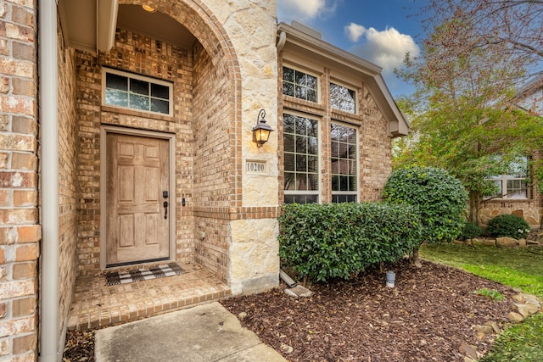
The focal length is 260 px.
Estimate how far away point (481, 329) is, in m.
2.754
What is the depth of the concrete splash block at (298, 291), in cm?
334.8
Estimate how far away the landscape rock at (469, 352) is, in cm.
235.9
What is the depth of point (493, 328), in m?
2.836
